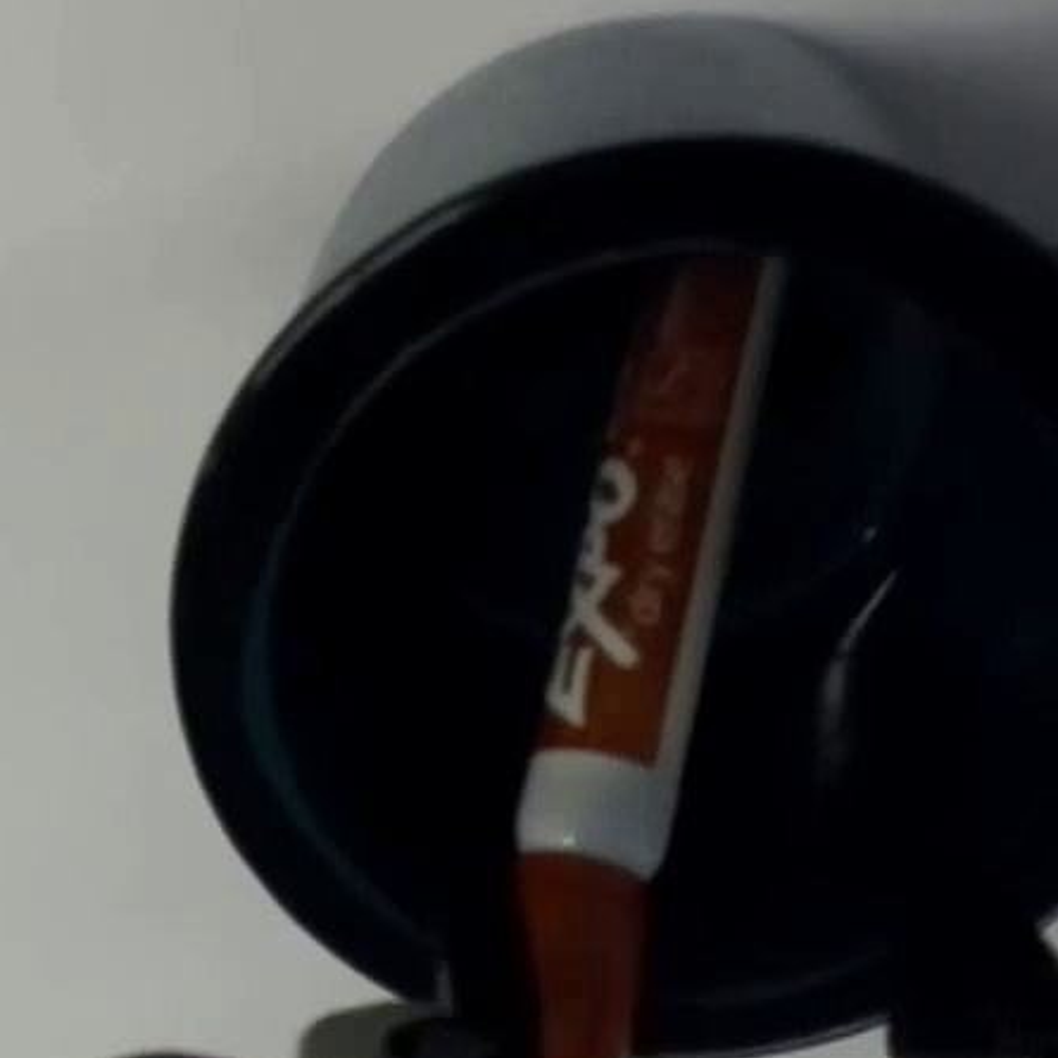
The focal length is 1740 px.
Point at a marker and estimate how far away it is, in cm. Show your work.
Location: (635, 581)
Opposite edges: (554, 653), (701, 682)
Apparent span = sqrt((701 - 554)**2 + (682 - 653)**2) = 150 px
True span ~ 1.7 cm
Distance from the camera = focal length * true span / apparent span = 1740 * 1.7 / 150 = 19.7 cm
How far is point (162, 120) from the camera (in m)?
0.240
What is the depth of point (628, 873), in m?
0.190
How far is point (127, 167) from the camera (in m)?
0.244
